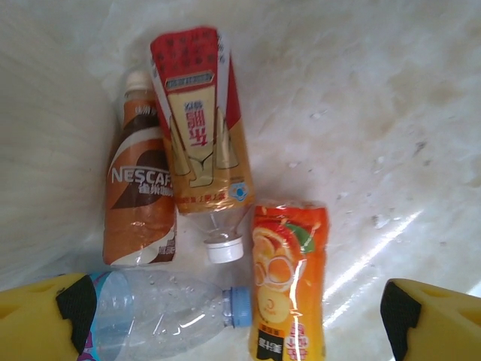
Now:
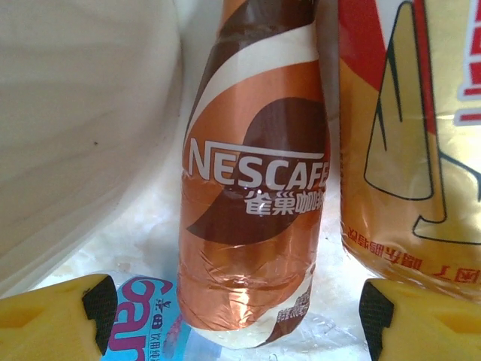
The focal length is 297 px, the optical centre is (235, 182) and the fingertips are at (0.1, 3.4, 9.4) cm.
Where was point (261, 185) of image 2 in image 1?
[144, 180]
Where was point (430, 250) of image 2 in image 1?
[196, 191]
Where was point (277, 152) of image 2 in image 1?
[150, 168]
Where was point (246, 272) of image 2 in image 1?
[141, 219]
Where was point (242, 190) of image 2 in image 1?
[137, 183]
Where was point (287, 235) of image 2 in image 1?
[158, 204]
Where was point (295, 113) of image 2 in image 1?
[154, 155]
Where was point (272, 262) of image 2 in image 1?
[152, 215]
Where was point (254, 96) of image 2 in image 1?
[138, 149]
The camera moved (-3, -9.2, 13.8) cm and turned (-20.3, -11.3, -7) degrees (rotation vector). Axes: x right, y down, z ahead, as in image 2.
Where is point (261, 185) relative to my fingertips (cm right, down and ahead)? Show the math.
In image 1: (144, 180)
Lens distortion: small
With the camera's turn undone = (144, 180) rotated by (20.3, 11.3, 7) degrees = (209, 64)
Disparity in y = 64 - 185 = -121 px
Pixels from centre = 64 - 182 = -118 px
Depth = (focal length * move down - pixels from centre * move ahead) / disparity = (297 * (-9.2) - (-118) * 13.8) / (-121) = (-2732.4 - (-1628.4)) / (-121) = -1104 / (-121) = 9.1 cm
Right of the camera = (x - centre x) * depth / focal length = (261 - 235) * 9.1 / 297 = 0.8 cm
Down from the camera = (y - centre y) * depth / focal length = (185 - 182) * 9.1 / 297 = 0.1 cm
From the fingertips = (right, down, depth) - fingertips = (0.8, 0.1, 9.1) - (0.1, 3.4, 9.4) = (0.7, -3.3, -0.3) cm
Between the fingers? no
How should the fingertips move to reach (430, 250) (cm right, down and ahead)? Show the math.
In image 1: (196, 191)
Lens distortion: small
With the camera's turn undone = (196, 191) rotated by (20.3, 11.3, 7) degrees = (261, 81)
Disparity in x = 261 - 430 = -169 px
Pixels from centre = 261 - 235 = 26 px
Depth = (focal length * move right - pixels from centre * move ahead) / disparity = (297 * (-3) - 26 * 13.8) / (-169) = (-891 - 358.8) / (-169) = -1249.8 / (-169) = 7.4 cm
Right of the camera = (x - centre x) * depth / focal length = (430 - 235) * 7.4 / 297 = 4.9 cm
Down from the camera = (y - centre y) * depth / focal length = (250 - 182) * 7.4 / 297 = 1.7 cm
From the fingertips = (right, down, depth) - fingertips = (4.9, 1.7, 7.4) - (0.1, 3.4, 9.4) = (4.8, -1.7, -2.0) cm
Between the fingers? no
